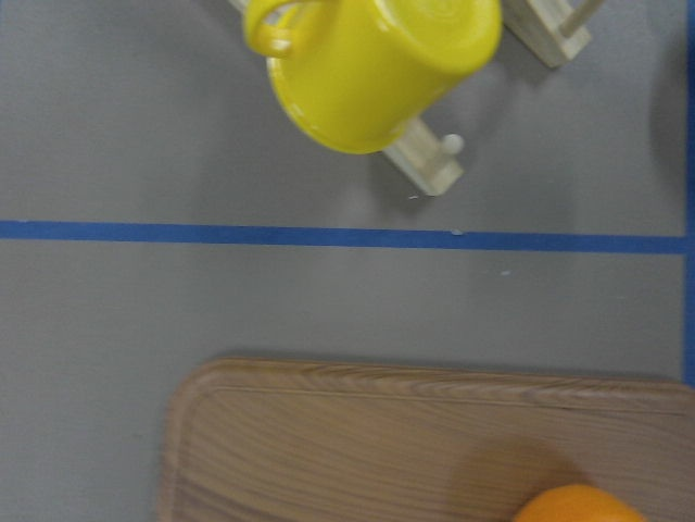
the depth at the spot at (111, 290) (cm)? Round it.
approx. 27 centimeters

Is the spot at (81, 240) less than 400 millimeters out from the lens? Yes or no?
yes

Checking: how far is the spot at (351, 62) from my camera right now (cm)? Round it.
approx. 17 centimeters

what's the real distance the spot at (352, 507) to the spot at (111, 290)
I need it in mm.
approx. 170 millimeters

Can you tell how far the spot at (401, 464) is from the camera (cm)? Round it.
approx. 26 centimeters

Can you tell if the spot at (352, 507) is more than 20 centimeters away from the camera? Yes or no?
yes

